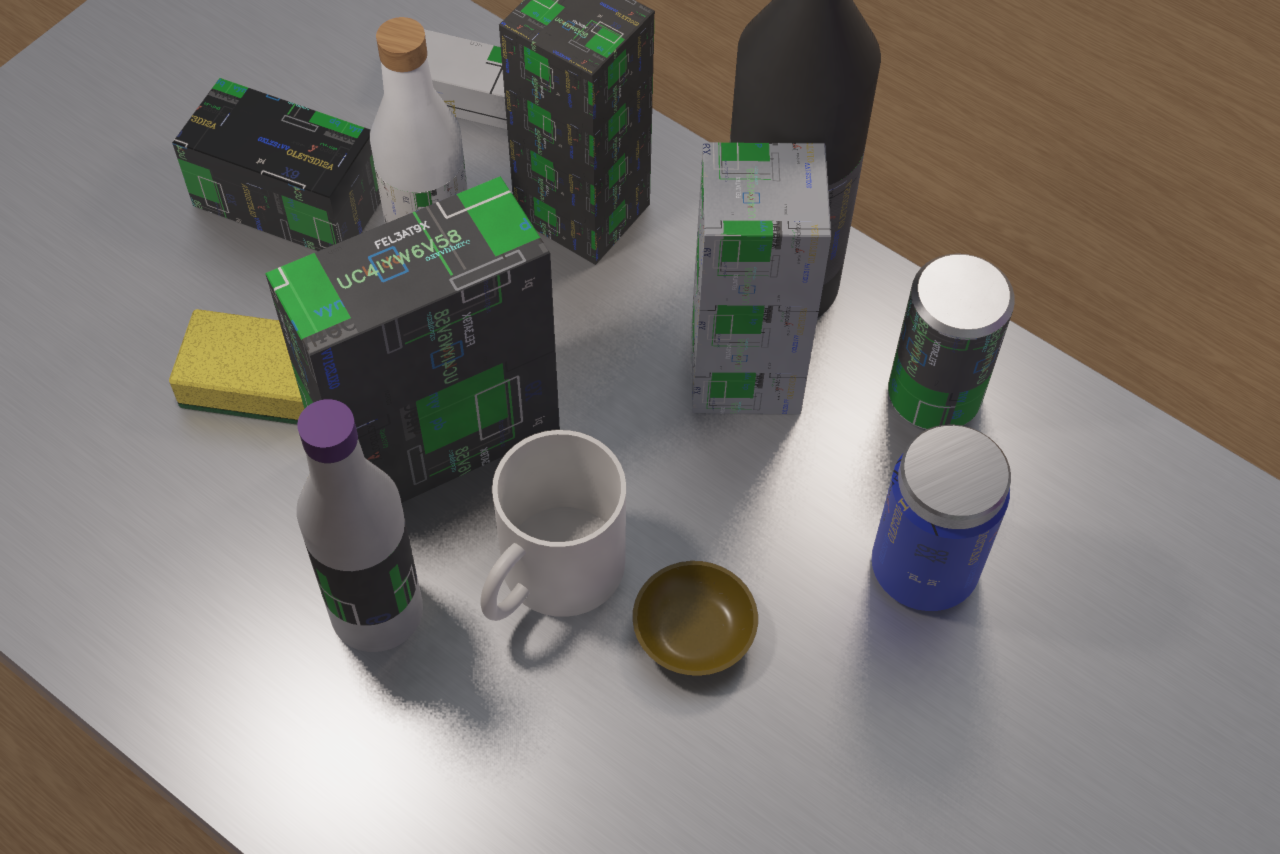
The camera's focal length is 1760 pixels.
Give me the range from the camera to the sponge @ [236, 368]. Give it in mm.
Judging by eye, the sponge @ [236, 368] is 1191 millimetres from the camera.
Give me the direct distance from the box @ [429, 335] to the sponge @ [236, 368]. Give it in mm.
Going straight from the box @ [429, 335] to the sponge @ [236, 368] covers 213 millimetres.
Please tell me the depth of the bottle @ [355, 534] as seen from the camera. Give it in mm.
The bottle @ [355, 534] lies at roughly 997 millimetres from the camera.
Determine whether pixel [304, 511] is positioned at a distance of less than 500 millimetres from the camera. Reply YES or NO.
NO
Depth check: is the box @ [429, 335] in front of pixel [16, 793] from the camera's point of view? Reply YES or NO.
YES
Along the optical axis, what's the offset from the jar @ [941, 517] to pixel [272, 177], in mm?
From the camera, pixel [272, 177] is more distant than the jar @ [941, 517] by 192 millimetres.
